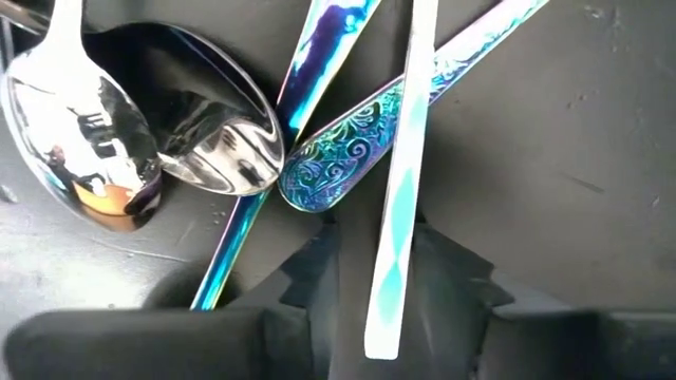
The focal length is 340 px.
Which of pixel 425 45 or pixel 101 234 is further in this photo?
pixel 101 234

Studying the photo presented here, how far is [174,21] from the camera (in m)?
0.084

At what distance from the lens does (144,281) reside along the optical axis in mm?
112

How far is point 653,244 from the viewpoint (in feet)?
0.372

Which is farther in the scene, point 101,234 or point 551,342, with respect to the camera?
point 101,234

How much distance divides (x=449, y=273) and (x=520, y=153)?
1.90 inches

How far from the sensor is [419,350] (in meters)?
0.127

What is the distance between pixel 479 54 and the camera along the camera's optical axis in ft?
0.284

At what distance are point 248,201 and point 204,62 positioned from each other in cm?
3.9

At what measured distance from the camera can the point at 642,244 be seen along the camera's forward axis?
0.371ft

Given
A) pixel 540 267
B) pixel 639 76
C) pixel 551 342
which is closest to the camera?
pixel 551 342

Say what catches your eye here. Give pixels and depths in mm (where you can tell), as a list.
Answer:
- teal handle (396, 211): 89 mm
- silver spoon bowl (78, 148)

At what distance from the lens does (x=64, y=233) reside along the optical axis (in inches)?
4.12

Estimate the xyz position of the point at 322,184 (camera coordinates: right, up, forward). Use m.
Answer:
(-0.004, 0.002, 0.093)

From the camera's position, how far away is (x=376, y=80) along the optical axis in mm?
87

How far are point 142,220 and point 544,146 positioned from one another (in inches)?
4.69

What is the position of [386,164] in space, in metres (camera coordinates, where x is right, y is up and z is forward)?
(0.014, 0.007, 0.095)

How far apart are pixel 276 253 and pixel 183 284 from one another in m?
0.033
